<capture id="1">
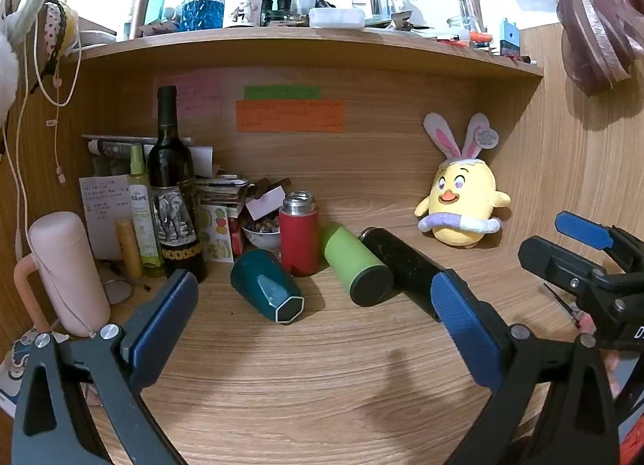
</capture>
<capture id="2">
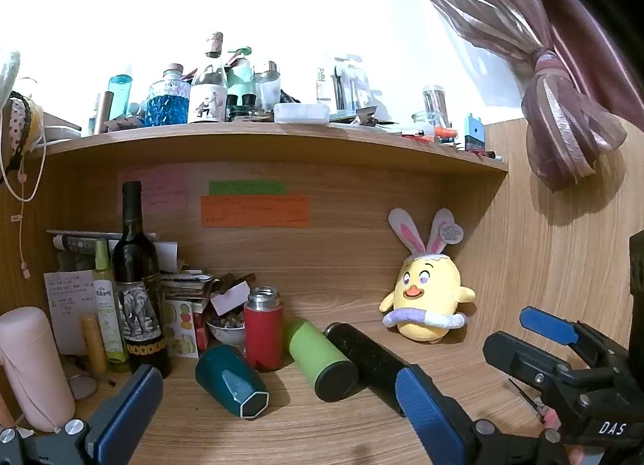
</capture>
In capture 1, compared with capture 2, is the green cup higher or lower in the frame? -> higher
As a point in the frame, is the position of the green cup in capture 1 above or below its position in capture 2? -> above
